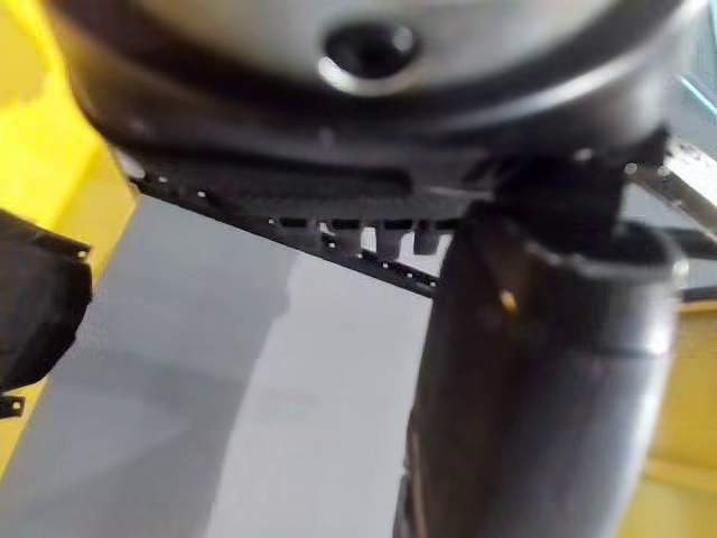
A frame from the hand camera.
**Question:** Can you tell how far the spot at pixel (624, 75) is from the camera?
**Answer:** 4 centimeters

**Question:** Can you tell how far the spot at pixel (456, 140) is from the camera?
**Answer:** 5 centimeters

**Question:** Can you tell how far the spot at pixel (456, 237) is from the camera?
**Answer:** 6 centimeters

